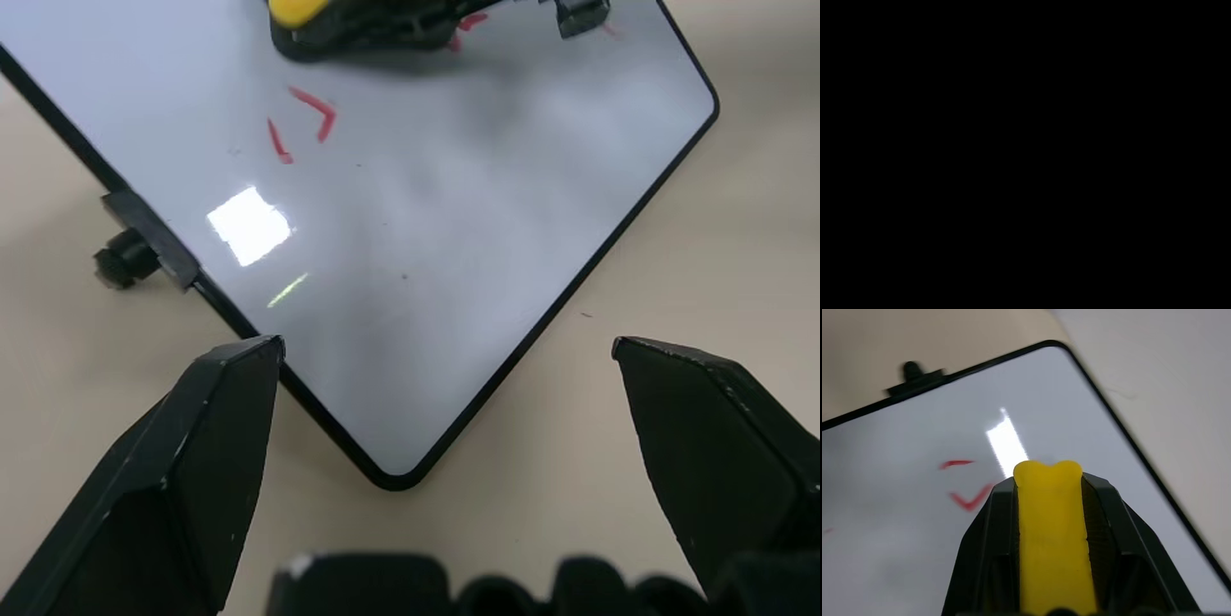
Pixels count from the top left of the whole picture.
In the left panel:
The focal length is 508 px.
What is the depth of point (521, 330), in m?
0.184
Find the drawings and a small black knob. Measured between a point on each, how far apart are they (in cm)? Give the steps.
Drawings: at (328, 117), depth ≈ 16.4 cm
Small black knob: at (125, 257), depth ≈ 13.1 cm
Difference across the image ≈ 6.8 cm
Depth difference = 16.4 - 13.1 = 3.3 cm
Straight-line distance = √(difference across the image² + depth difference²) = √(6.8² + 3.3²) = 7.6 cm
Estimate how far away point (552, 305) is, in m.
0.193
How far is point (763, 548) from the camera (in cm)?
6.4
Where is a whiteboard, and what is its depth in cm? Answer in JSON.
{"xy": [434, 257], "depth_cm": 17.3}
